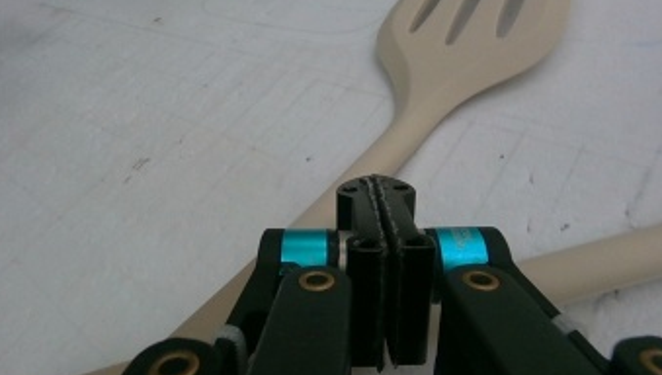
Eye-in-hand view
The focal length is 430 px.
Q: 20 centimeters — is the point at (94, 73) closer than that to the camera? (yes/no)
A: No
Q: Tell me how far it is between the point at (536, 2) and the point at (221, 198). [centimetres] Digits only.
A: 14.9
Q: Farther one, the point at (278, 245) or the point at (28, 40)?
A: point at (28, 40)
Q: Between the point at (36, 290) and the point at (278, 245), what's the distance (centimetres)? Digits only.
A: 13.4
